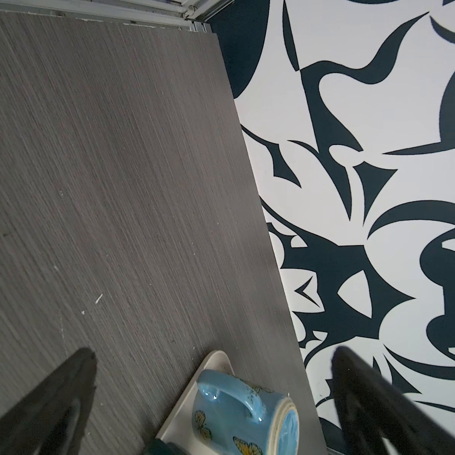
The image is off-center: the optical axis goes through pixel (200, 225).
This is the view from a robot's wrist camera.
position of the glossy mug wrt camera, x right, y down, z forward, units millimeters? [38, 221, 300]
Taking the point where the gripper's fingers meet when closed as the origin, give the x, y, z location of the handle in millimeters along the camera axes, x right, y down, z forward. [3, 135, 215]
